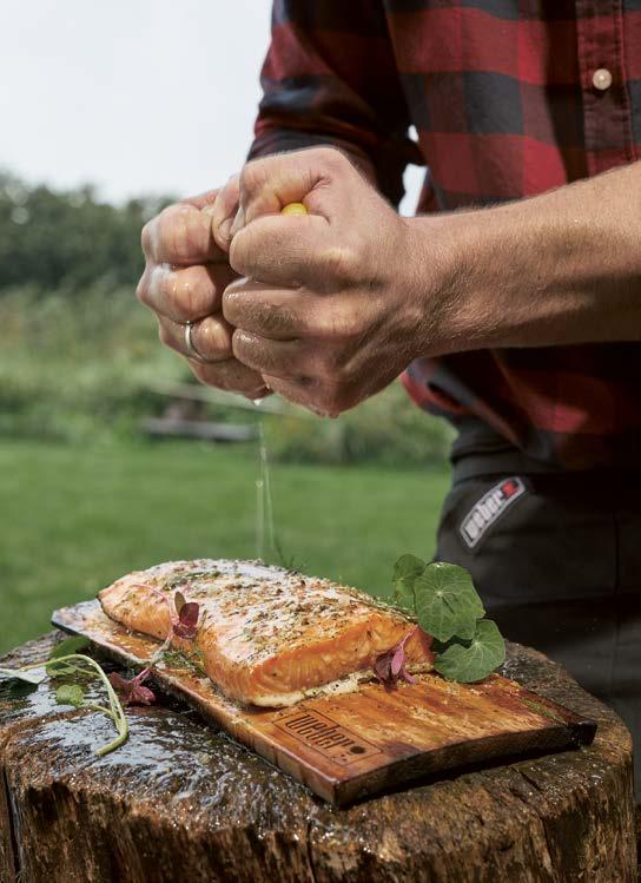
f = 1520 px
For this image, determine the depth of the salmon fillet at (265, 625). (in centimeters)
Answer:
approximately 90.7 centimeters
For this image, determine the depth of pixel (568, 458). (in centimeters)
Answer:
approximately 109.1 centimeters
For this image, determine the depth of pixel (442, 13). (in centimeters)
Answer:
approximately 110.3 centimeters
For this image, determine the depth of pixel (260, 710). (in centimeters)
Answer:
approximately 85.7 centimeters
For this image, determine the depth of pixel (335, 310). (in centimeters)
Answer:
approximately 86.0 centimeters
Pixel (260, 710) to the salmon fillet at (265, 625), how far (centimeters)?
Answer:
approximately 6.5 centimeters
